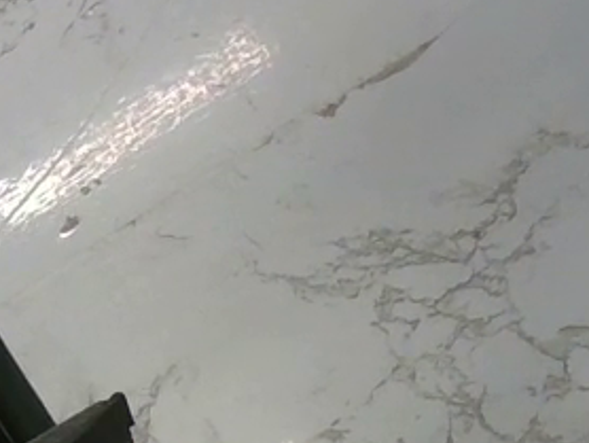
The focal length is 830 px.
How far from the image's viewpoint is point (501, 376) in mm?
314

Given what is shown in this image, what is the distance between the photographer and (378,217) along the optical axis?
0.322 metres

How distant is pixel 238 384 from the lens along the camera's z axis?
324 millimetres

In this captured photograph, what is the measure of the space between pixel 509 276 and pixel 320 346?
0.257ft

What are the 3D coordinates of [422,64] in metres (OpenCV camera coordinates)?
(0.050, -0.060, 0.324)

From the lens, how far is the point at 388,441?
1.040ft

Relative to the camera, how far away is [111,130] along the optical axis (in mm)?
334

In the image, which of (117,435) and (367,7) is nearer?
(117,435)

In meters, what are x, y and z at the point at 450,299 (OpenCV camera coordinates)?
(0.061, 0.031, 0.318)

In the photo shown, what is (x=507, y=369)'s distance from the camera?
0.314 m

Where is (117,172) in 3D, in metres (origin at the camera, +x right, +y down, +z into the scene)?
(-0.068, -0.018, 0.333)

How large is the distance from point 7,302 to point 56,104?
7.9 cm

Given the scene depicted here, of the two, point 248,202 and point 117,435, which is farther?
point 248,202

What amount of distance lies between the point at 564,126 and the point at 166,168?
6.11 inches

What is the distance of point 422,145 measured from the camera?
32.2 centimetres

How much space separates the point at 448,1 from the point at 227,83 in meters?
0.091

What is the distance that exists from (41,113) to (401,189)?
14.3 centimetres

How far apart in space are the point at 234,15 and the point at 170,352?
0.133 metres

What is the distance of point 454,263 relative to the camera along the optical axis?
0.318 m

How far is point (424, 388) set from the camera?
317mm
